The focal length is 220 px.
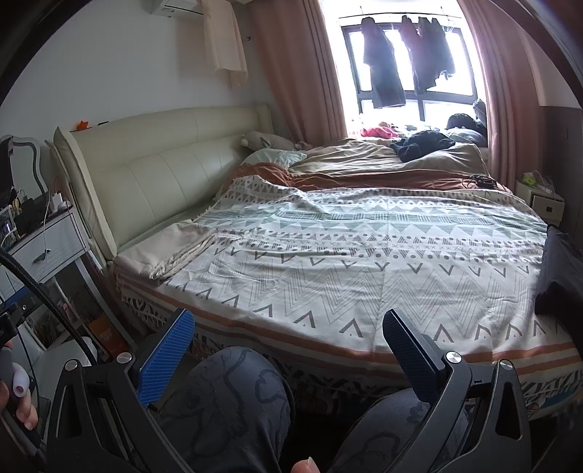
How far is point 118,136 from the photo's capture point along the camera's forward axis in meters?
0.75

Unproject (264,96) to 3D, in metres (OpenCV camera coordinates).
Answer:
(-0.208, -1.308, 1.687)

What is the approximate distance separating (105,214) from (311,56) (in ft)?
6.11

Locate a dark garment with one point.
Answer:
(561, 277)

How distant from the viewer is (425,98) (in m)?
1.88

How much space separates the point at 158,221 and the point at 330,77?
5.521ft

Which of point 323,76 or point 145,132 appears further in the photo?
point 323,76

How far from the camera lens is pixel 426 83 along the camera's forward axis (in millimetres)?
1417

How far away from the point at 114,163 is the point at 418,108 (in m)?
2.83

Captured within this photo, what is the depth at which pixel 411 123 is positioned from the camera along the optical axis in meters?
2.08

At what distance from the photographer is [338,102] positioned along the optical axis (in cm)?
159.6

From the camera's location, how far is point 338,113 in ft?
5.41

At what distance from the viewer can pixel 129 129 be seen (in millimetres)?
811

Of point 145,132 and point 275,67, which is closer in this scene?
point 145,132

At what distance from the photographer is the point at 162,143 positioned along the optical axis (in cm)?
101.5

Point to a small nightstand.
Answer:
[543, 204]

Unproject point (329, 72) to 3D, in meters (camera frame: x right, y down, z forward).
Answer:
(0.333, -1.437, 1.479)

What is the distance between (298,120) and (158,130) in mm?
1149

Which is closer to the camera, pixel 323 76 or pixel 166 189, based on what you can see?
pixel 166 189
